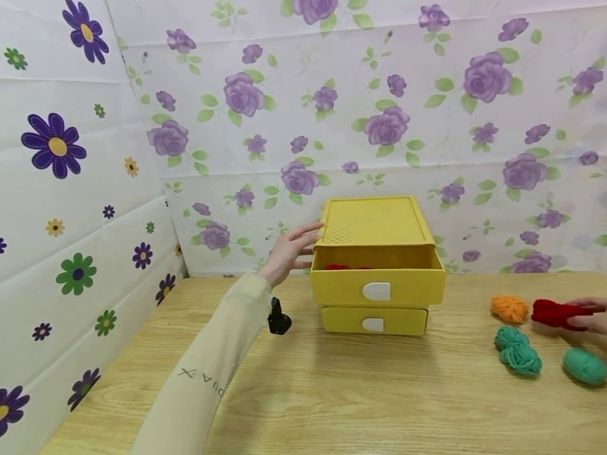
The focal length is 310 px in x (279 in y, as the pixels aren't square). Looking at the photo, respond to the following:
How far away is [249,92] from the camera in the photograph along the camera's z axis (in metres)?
0.618

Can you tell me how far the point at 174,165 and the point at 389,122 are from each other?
0.465m

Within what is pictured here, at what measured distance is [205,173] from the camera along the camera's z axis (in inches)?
27.21

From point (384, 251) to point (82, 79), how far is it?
0.583m

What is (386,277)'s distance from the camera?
16.87 inches

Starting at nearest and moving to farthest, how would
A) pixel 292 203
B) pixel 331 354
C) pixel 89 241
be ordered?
pixel 89 241 < pixel 331 354 < pixel 292 203

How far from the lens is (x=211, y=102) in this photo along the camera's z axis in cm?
62.4

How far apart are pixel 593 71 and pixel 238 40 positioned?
63.0cm

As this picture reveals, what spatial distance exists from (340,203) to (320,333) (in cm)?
29.0

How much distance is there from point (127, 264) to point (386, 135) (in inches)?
22.97

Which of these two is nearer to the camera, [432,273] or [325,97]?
[432,273]

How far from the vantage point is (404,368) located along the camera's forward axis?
513mm

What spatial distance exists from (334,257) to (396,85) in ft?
1.242

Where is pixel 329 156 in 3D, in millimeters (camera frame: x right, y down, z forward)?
(56, -169, 664)

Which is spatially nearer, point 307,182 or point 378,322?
point 378,322

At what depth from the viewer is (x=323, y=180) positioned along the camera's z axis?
2.256ft

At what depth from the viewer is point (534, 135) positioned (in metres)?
0.591

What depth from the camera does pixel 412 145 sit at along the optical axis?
633mm

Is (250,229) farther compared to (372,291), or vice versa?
(250,229)

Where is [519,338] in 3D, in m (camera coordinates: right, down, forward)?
(0.351, 0.200, 0.504)

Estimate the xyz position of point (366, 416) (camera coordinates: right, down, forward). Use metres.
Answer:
(0.092, 0.306, 0.452)

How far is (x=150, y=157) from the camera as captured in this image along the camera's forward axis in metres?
0.650

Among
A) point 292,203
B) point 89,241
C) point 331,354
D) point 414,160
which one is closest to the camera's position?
point 89,241
